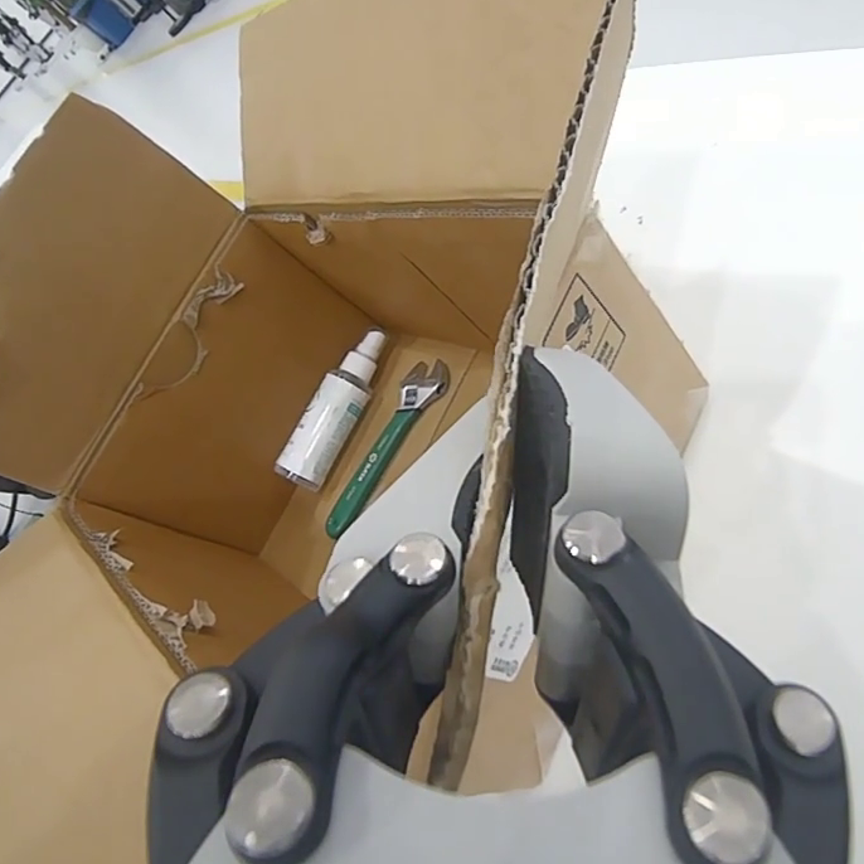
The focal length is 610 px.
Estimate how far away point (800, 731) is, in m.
0.068
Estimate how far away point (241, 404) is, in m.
0.408
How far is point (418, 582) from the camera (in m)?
0.084
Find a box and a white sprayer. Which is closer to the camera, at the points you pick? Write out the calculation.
Box: at (158, 437), depth ≈ 37.6 cm
White sprayer: at (330, 414), depth ≈ 42.8 cm
Comparison: 37.6 < 42.8
Closer to the camera: box
